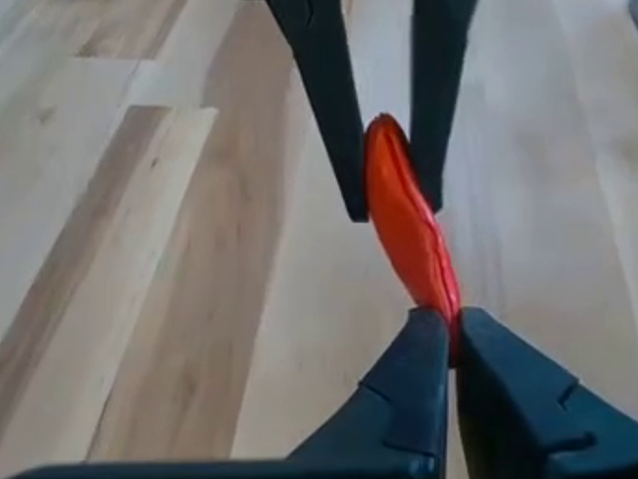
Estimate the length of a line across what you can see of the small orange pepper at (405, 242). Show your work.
Physical size ≈ 1.1 cm
Edge pixels: (386, 250), (440, 229)
Apparent size = √((440 − 386)² + (250 − 229)²) = 58 px
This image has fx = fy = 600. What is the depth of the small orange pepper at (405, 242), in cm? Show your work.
Distance = focal length × physical size / apparent size = 600 × 1.1 / 58 = 11.4 cm
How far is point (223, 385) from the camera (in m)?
0.197
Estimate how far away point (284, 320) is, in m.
0.214
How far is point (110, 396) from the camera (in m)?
0.193
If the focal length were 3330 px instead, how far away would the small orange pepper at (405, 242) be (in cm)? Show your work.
Distance = focal length × physical size / apparent size = 3330 × 1.1 / 58 = 63.2 cm
